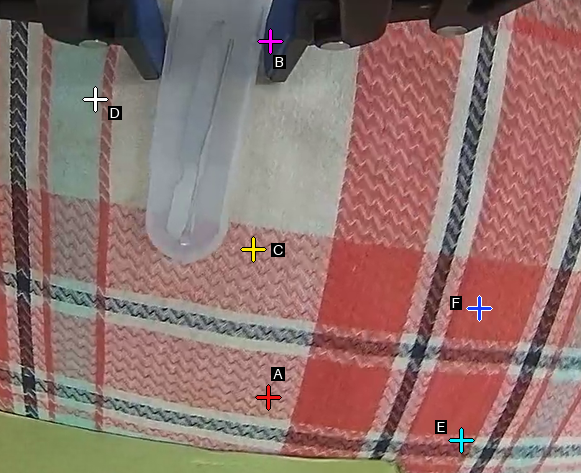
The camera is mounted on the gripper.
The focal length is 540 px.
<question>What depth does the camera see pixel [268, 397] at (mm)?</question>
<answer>Approx. 206 mm</answer>
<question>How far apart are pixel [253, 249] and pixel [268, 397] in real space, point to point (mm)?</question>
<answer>Approx. 64 mm</answer>
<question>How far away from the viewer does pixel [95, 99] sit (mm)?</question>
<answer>Approx. 162 mm</answer>
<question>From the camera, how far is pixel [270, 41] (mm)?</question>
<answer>Approx. 128 mm</answer>
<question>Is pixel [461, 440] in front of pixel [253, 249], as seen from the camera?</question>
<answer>No</answer>
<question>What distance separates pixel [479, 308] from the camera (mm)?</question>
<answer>Approx. 191 mm</answer>
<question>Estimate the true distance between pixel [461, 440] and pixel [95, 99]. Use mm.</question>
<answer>Approx. 201 mm</answer>
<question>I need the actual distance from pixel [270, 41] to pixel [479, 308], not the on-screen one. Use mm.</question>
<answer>Approx. 124 mm</answer>
